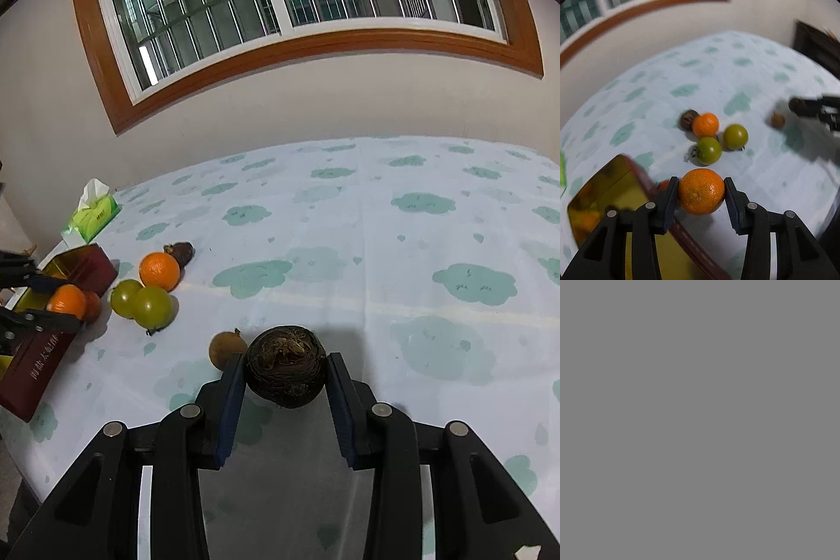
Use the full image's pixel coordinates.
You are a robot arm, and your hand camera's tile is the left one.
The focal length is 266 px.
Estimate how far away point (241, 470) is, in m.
0.11
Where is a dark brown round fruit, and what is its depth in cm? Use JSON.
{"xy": [286, 371], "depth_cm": 11.0}
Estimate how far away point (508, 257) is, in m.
0.16
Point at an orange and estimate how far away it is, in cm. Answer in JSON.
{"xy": [66, 300], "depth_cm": 17.4}
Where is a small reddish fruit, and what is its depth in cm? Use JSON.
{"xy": [92, 305], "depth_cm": 23.1}
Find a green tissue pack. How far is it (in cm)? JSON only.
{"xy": [91, 213], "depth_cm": 45.1}
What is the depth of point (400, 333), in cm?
14.9
